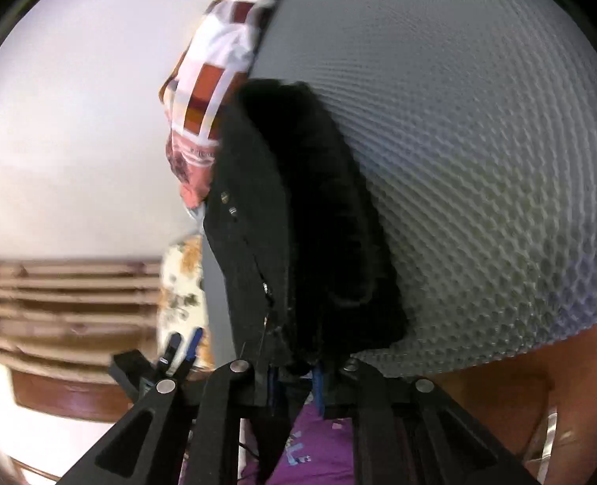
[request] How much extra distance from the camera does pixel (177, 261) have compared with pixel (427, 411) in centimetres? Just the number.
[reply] 100.0
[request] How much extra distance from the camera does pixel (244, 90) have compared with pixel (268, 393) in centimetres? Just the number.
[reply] 7.9
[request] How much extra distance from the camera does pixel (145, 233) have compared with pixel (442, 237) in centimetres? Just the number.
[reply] 95.4
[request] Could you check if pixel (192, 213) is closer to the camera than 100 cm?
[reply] yes
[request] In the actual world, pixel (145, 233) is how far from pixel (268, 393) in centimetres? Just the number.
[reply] 123.3
